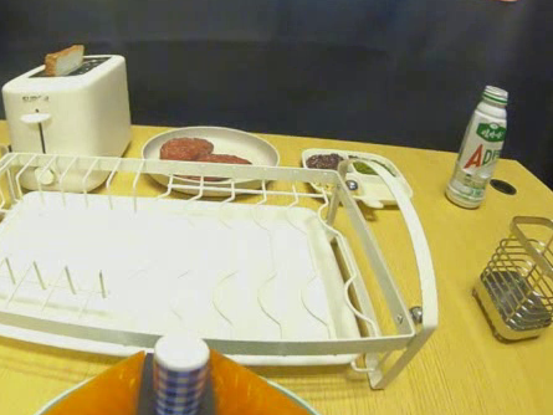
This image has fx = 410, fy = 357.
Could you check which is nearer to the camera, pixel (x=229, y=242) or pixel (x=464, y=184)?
pixel (x=229, y=242)
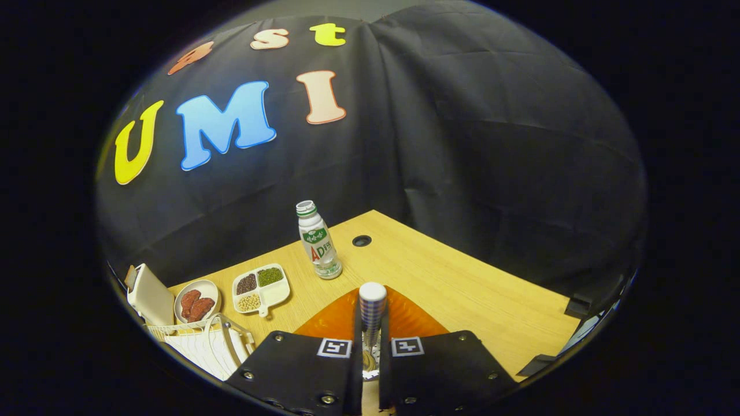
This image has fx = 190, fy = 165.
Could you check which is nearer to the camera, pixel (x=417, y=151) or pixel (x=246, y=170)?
pixel (x=246, y=170)
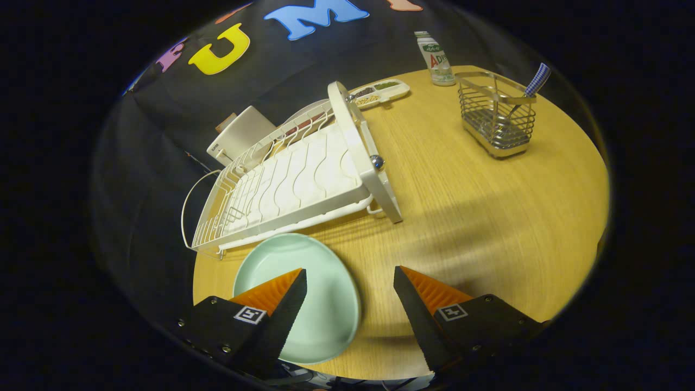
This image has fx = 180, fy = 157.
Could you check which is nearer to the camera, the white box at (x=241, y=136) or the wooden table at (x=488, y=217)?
the wooden table
